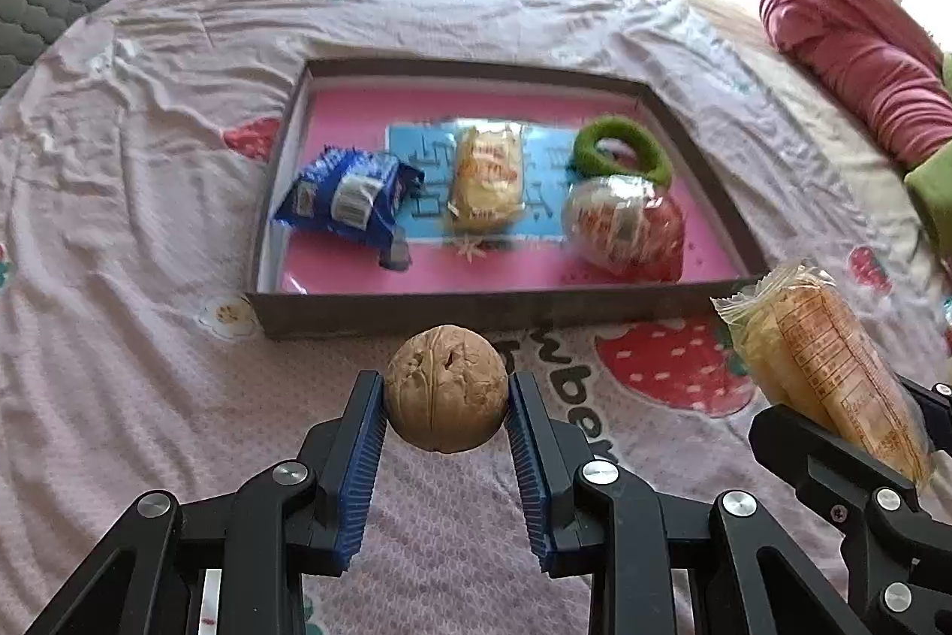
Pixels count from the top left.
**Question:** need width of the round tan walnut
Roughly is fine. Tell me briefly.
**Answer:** Roughly 3 centimeters.

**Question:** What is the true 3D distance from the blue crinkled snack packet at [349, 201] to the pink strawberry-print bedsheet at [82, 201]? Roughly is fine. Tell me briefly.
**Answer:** The distance is about 21 centimeters.

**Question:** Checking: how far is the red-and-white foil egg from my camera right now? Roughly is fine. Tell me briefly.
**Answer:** The depth is 23 centimeters.

